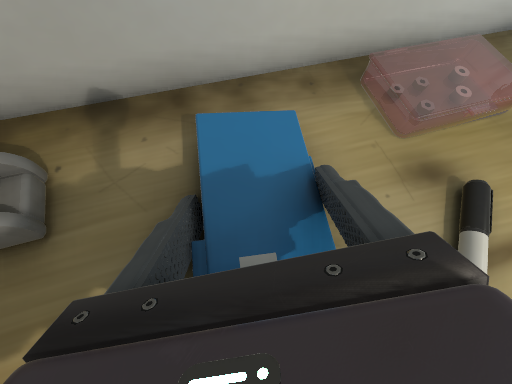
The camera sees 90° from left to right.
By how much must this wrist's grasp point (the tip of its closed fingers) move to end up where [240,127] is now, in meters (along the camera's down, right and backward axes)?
(-0.051, -0.013, -0.008)

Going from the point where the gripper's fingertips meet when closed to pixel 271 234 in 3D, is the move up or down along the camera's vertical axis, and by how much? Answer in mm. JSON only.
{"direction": "down", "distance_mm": 24}

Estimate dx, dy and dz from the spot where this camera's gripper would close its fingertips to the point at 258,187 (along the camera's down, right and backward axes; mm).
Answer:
(-6, 0, 13)

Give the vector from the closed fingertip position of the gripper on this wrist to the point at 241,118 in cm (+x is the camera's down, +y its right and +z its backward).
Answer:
(-5.9, -1.2, -1.2)

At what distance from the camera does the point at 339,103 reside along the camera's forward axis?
0.262 metres

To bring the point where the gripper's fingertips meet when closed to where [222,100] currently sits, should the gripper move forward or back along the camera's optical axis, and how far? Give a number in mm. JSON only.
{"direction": "forward", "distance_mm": 70}

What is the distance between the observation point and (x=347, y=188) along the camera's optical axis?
0.434ft

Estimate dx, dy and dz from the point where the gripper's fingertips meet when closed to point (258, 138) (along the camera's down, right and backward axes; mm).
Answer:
(-42, 1, -5)

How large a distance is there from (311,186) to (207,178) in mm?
71

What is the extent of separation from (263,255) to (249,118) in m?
0.105

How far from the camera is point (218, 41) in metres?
0.232

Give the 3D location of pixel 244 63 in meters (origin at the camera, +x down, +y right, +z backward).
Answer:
(-0.130, -0.012, -0.261)

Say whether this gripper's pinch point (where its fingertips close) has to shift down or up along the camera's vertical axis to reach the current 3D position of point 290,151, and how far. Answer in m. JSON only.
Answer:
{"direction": "up", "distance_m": 0.032}

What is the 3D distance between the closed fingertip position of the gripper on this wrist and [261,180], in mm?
15

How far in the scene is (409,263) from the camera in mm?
62

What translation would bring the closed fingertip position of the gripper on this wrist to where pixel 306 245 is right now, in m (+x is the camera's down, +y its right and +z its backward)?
(0.030, 0.030, 0.027)

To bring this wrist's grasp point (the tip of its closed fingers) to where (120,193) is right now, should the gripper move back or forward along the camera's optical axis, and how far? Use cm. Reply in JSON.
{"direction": "forward", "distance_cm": 2.0}

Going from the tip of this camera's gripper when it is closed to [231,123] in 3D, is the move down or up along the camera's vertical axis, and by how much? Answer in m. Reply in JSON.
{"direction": "up", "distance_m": 0.054}

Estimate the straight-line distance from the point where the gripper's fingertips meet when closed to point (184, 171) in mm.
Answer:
73

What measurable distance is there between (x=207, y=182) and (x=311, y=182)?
0.234 feet
